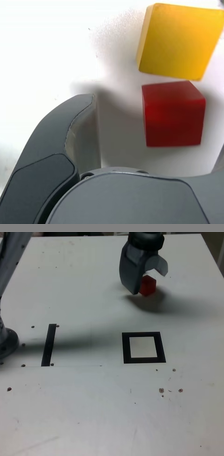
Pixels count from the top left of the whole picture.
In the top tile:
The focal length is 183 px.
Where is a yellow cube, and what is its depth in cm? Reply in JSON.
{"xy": [180, 39], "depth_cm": 10.5}
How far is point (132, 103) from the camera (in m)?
0.172
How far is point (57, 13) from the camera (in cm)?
14.5
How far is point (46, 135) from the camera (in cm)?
8.5
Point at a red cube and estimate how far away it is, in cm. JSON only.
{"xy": [173, 113], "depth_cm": 12.5}
